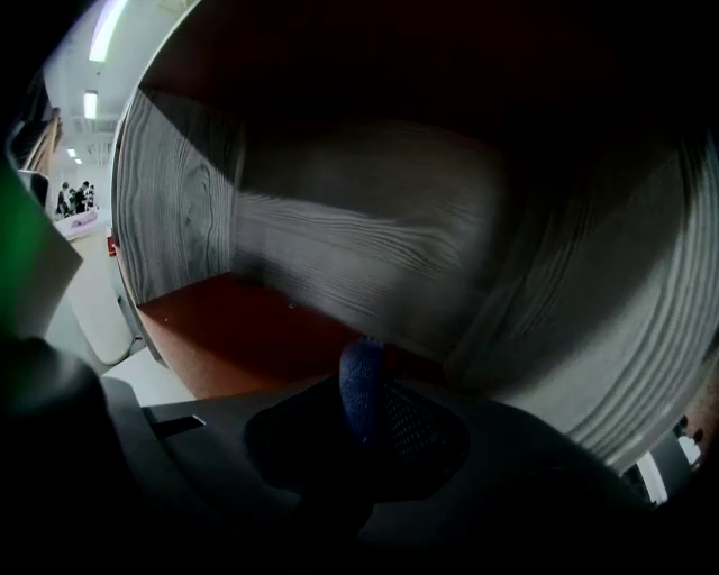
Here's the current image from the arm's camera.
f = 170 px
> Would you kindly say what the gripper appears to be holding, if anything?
Nothing that can be clearly seen
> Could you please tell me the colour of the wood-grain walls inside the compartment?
Grey
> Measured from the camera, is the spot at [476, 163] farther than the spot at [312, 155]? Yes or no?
No.
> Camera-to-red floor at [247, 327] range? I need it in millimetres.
136
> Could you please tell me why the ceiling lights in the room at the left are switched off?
They are actually switched on.
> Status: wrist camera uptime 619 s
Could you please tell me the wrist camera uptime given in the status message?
619 s
